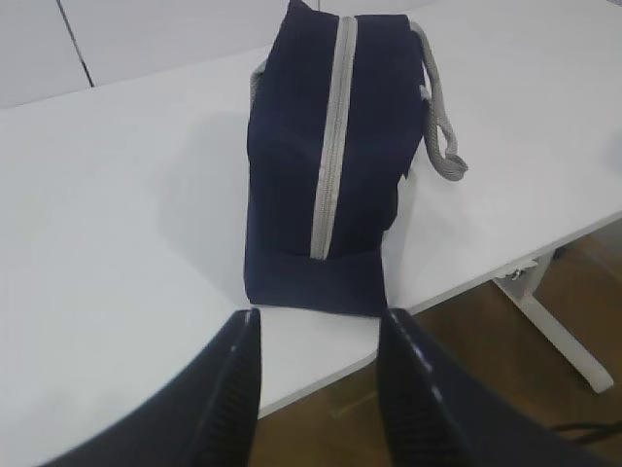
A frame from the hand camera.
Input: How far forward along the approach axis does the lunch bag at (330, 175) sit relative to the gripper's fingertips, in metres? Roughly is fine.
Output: Roughly 0.22 m.
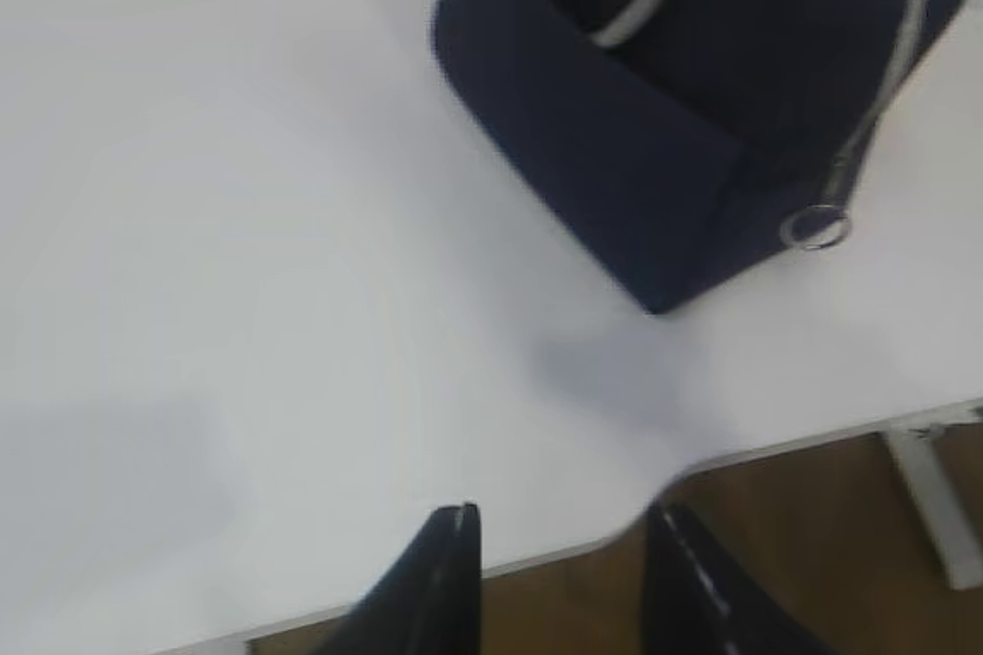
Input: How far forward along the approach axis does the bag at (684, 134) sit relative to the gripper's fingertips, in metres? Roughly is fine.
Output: Roughly 0.25 m.
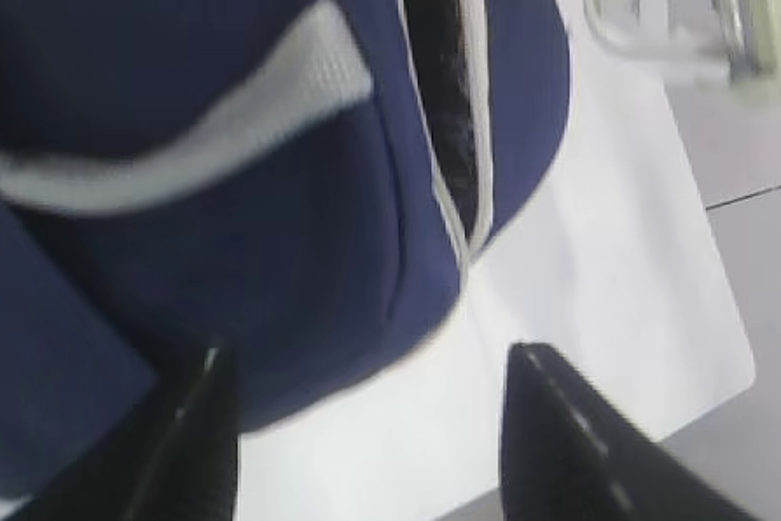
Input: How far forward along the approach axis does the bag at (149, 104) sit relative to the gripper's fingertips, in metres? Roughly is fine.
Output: Roughly 0.07 m.
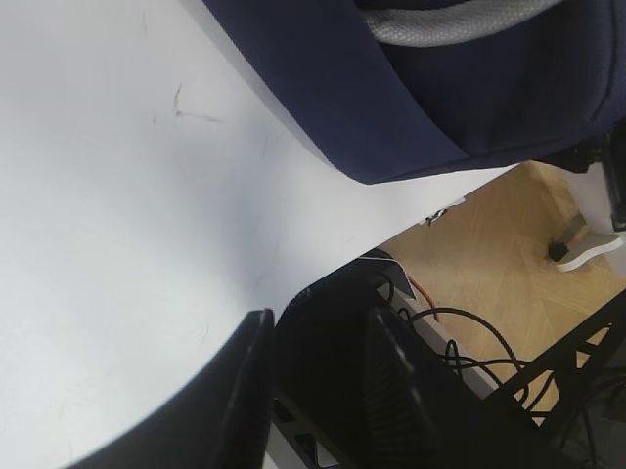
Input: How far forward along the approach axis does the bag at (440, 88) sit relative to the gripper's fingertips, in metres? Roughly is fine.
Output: Roughly 0.14 m.
